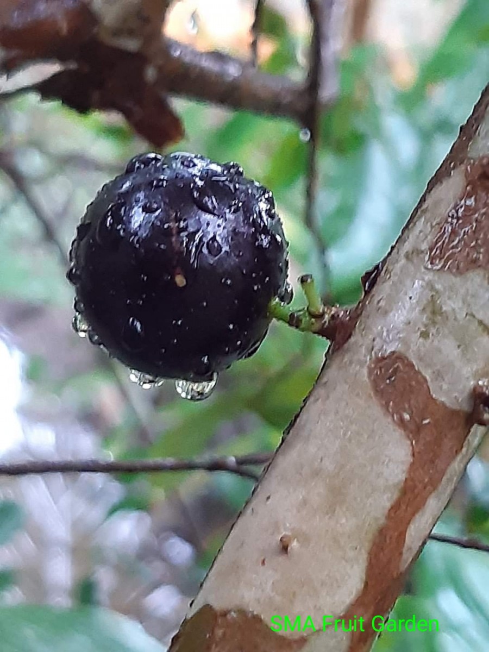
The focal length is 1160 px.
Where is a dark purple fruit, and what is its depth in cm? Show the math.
Location: (179, 264)
Endpoints: (154, 376), (205, 159)
Size in the image = sqrt((205 - 154)^2 + (376 - 159)^2) = 223 px
Physical size ≈ 2.3 cm
Distance from the camera = focal length * physical size / size in the image = 1160 * 2.3 / 223 = 12.0 cm
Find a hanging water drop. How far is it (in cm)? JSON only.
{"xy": [195, 388], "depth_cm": 13.4}
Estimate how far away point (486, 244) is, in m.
0.103
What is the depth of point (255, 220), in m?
0.121
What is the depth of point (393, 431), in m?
0.101
